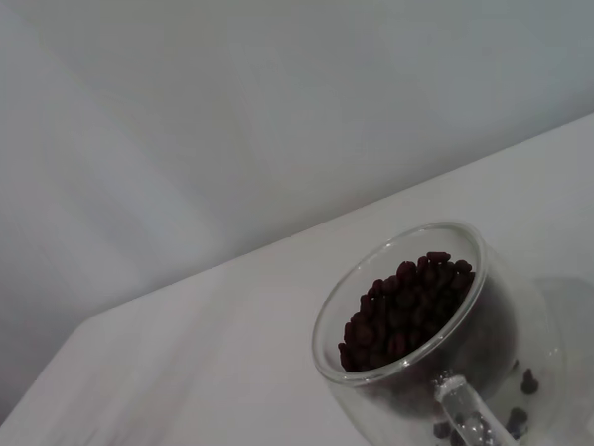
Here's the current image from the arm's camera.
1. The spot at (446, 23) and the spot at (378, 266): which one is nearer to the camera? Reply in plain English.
The spot at (446, 23) and the spot at (378, 266) differ in depth, and the closer of them is the spot at (378, 266).
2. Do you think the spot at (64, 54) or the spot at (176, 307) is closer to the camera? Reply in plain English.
For the spot at (64, 54) versus the spot at (176, 307), closer to the camera is the spot at (64, 54).
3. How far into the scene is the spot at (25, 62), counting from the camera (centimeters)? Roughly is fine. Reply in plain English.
Measured from the camera, the spot at (25, 62) is 55 centimetres away.
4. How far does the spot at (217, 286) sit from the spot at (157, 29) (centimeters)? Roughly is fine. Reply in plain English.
A string stretched from the spot at (157, 29) to the spot at (217, 286) would measure 25 centimetres.
